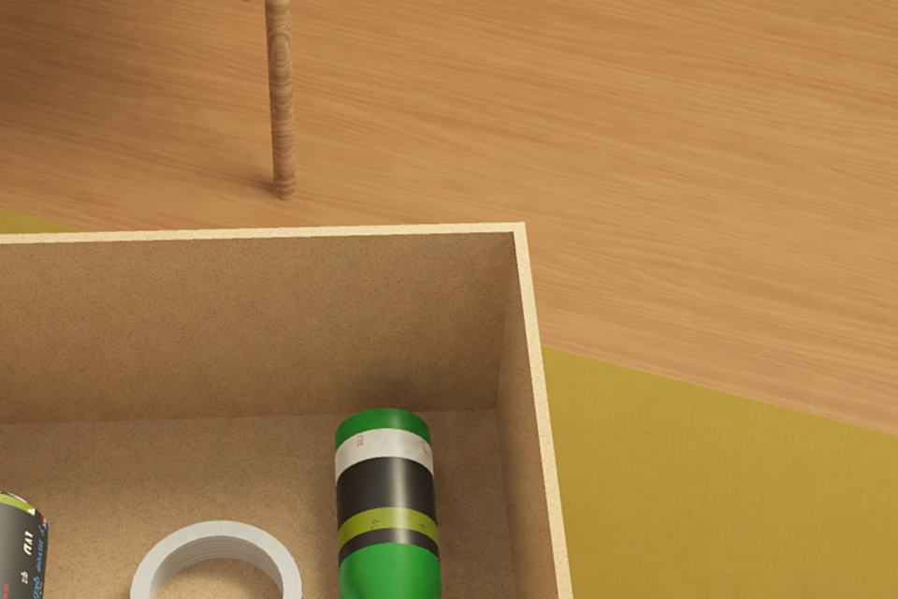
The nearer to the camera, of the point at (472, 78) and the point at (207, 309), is the point at (207, 309).
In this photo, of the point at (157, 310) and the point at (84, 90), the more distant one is the point at (84, 90).
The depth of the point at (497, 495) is 1.08 metres.
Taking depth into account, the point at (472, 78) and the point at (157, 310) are 1.40 metres apart.
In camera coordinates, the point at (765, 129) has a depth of 2.33 metres.
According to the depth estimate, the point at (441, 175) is 2.26 metres from the camera.
